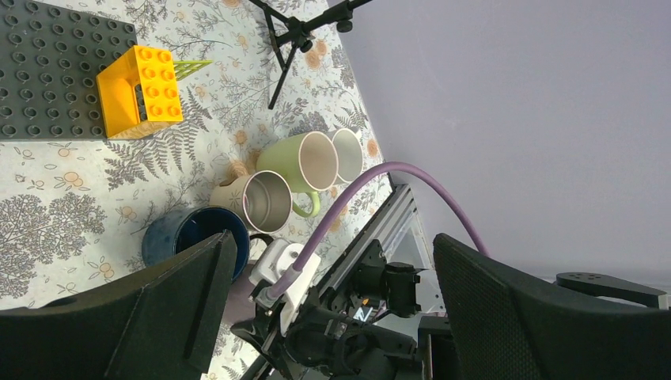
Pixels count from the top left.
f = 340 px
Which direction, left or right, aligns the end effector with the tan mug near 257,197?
Left.

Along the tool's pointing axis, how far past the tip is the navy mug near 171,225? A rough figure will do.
~0.11 m.

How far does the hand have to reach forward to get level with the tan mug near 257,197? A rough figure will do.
~0.22 m.

